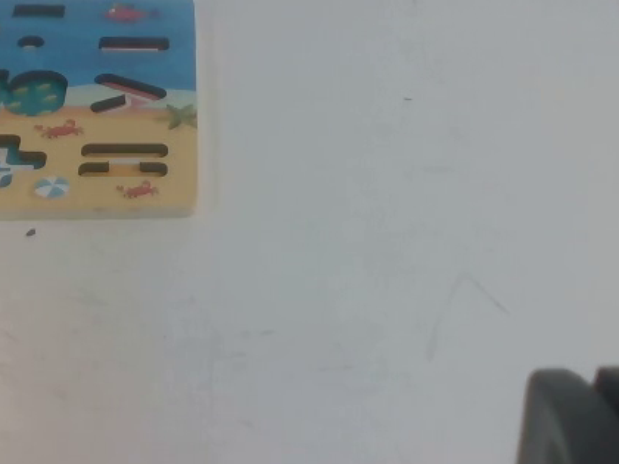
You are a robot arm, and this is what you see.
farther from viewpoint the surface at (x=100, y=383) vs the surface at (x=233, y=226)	the surface at (x=233, y=226)
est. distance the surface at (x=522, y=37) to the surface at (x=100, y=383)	29.8 cm
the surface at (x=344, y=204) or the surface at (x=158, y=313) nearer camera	the surface at (x=158, y=313)
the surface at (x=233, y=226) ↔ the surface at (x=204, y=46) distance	14.2 cm
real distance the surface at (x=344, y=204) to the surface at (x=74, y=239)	10.9 cm
